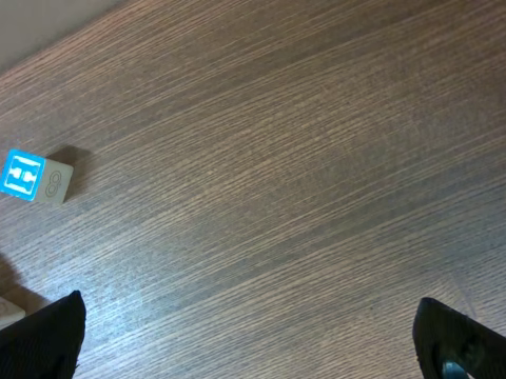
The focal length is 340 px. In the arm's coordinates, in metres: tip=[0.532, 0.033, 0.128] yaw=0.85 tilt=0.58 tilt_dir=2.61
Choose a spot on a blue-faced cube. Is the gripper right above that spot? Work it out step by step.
Blue-faced cube: pixel (36, 177)
Going straight down, the gripper lands at: (275, 270)
Error right in the image ≈ -0.158 m
Error up in the image ≈ 0.059 m
Image right, in the arm's axes = (cos(yaw), sin(yaw)) = (cos(0.85), sin(0.85)) = (0.660, 0.751)
Image up, in the arm's axes = (-sin(yaw), cos(yaw)) = (-0.751, 0.660)
Move = error right · image right + error up · image up = -0.158 · (0.660, 0.751) + 0.059 · (-0.751, 0.660) = (-0.149, -0.080) m
Goal = tip + move = (0.532, 0.033) + (-0.149, -0.080) = (0.383, -0.047) m
Distance to move = √((-0.149)² + (-0.080)²) = 0.169 m
Lined up (within 0.02 m)? 0.169 ≥ 0.02, so no
